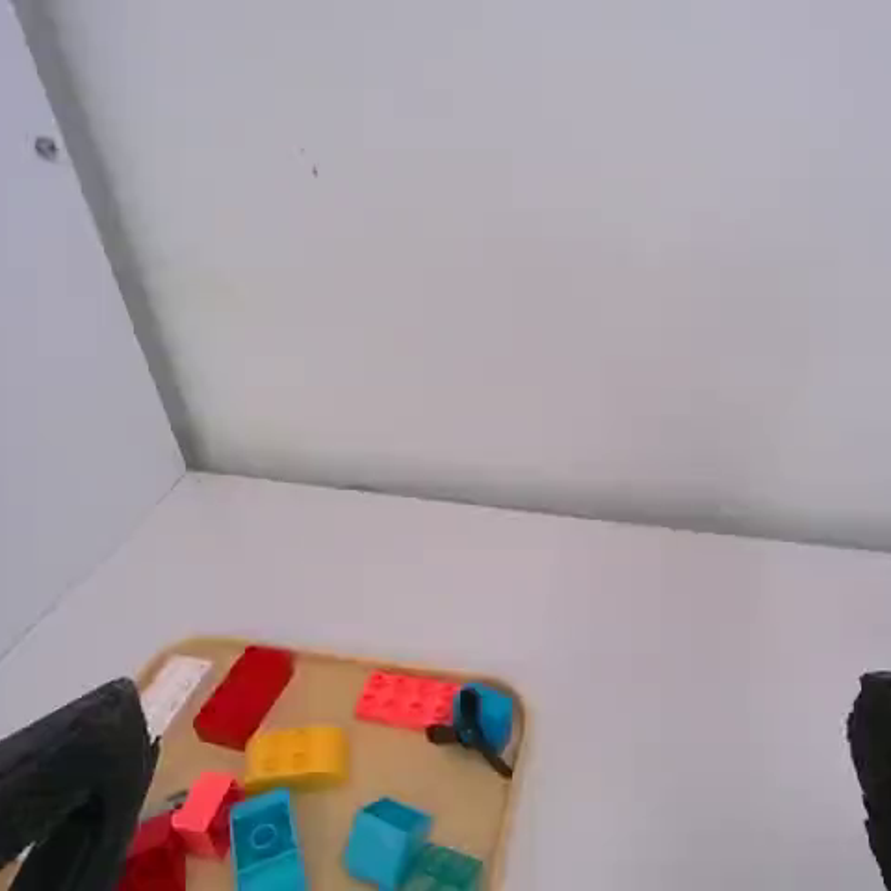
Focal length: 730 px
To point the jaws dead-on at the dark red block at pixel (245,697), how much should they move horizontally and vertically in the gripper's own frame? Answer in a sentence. The sideways and vertical offset from the gripper's axis to the dark red block at pixel (245,697) is 16.1cm to the left and 27.0cm down.
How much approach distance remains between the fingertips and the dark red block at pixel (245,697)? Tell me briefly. About 27.4cm along the axis.
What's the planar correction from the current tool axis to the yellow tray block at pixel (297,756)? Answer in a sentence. Aligning the claw with the yellow tray block at pixel (297,756) in the gripper frame takes 11.7cm to the left and 27.1cm down.
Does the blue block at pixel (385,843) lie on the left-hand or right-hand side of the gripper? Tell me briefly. Left for the blue block at pixel (385,843).
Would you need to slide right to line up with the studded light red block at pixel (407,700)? no
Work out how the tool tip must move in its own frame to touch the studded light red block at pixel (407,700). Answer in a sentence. Move 5.8cm to the left, 27.1cm down and 27.3cm forward.
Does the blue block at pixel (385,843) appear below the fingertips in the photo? Yes.
